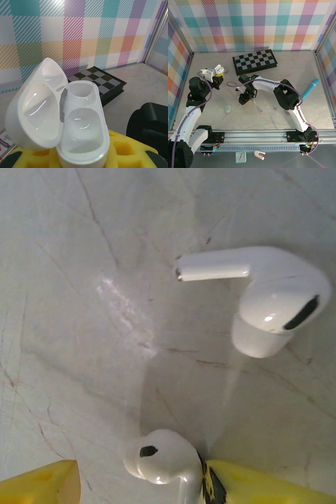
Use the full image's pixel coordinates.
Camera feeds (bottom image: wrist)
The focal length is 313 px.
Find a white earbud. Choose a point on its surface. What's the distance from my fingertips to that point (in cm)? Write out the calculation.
Where the fingertips would meet: pixel (140, 476), depth ≈ 9.3 cm
White earbud: pixel (163, 463), depth ≈ 8.5 cm
Forward = object depth - fingertip depth = 8.5 - 9.3 = -0.8 cm
Right of the fingertips ≈ 0.6 cm
Down from the fingertips ≈ -0.7 cm
Distance = sqrt(forward^2 + right^2 + down^2) = sqrt((-0.8)^2 + 0.6^2 + (-0.7)^2) = 1.2 cm
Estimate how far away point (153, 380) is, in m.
0.094
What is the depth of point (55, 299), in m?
0.102
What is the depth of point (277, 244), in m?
0.069
